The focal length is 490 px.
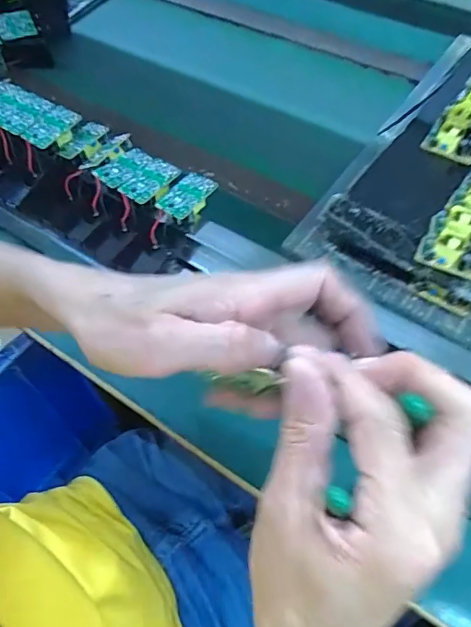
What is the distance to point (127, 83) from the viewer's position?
2.850ft

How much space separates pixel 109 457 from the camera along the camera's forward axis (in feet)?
1.843

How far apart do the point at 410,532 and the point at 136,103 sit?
88.9 centimetres

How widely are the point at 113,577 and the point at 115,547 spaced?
30mm

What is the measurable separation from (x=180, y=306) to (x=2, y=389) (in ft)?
1.426

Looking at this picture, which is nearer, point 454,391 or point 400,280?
point 454,391

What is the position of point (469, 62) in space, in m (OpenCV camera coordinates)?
(0.325, -0.350, 0.692)

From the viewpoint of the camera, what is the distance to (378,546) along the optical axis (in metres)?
0.177

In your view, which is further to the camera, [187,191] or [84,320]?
[187,191]

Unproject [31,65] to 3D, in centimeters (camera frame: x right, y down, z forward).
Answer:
(-34.3, -41.5, 80.3)

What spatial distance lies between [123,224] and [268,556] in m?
0.408

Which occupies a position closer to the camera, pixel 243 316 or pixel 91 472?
pixel 243 316

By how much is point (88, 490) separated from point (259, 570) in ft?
1.259

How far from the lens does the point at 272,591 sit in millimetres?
198

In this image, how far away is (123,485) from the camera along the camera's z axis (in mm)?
547

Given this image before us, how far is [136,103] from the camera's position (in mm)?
892

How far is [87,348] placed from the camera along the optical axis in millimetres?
238

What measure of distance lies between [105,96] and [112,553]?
76.4 centimetres

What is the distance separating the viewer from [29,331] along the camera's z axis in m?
0.530

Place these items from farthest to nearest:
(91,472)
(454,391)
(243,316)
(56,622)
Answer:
(91,472) → (56,622) → (243,316) → (454,391)

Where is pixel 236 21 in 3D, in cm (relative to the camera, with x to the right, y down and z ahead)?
(0.2, -53.3, 89.0)

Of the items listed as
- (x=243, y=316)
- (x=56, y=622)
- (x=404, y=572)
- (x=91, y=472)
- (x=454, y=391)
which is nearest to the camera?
(x=404, y=572)

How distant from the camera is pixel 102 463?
0.562 metres
